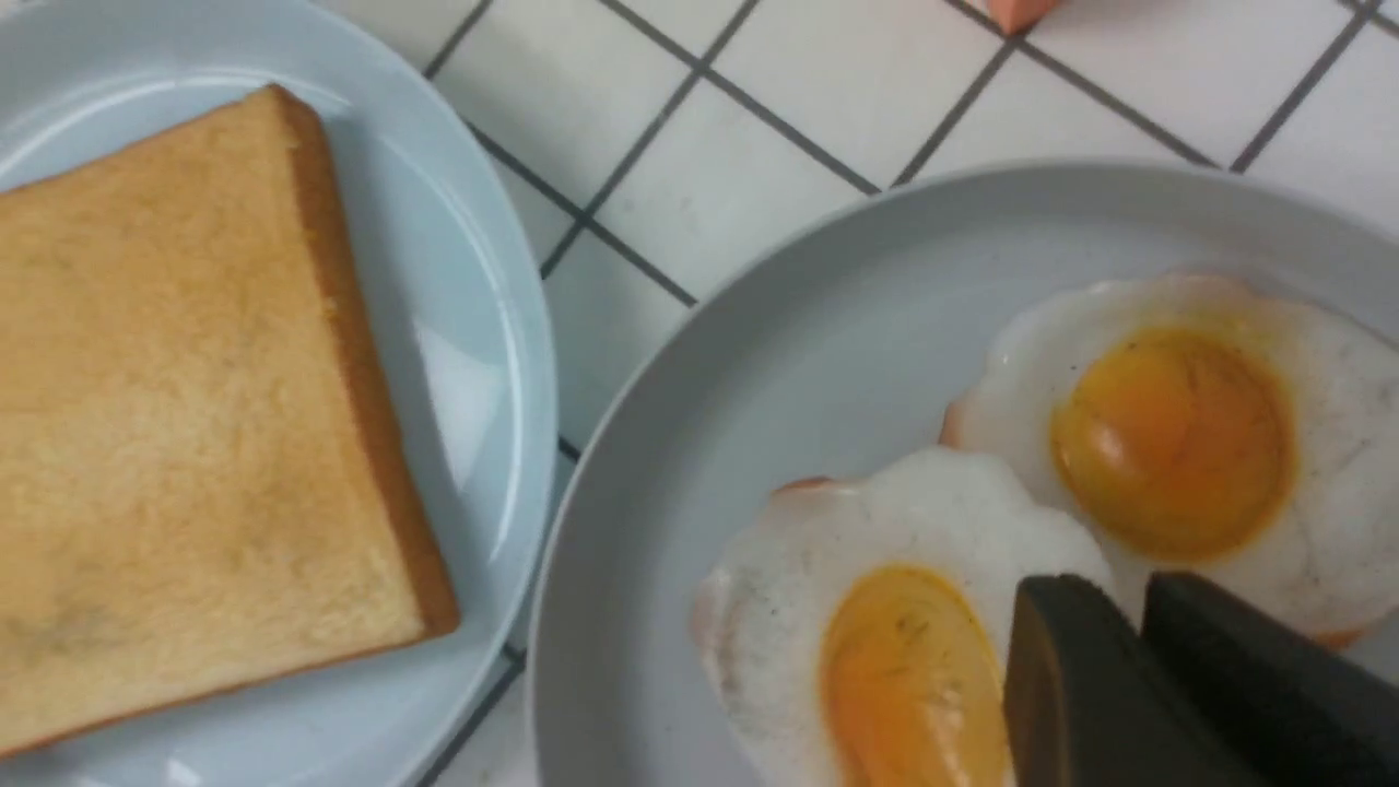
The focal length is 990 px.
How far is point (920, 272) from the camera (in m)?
0.195
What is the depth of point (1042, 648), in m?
0.096
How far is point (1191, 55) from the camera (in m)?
0.197
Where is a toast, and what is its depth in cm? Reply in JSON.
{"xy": [221, 561], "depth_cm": 19.8}
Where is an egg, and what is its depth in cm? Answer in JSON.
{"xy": [853, 615], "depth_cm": 16.6}
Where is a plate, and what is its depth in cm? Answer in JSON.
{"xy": [128, 63], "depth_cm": 23.0}
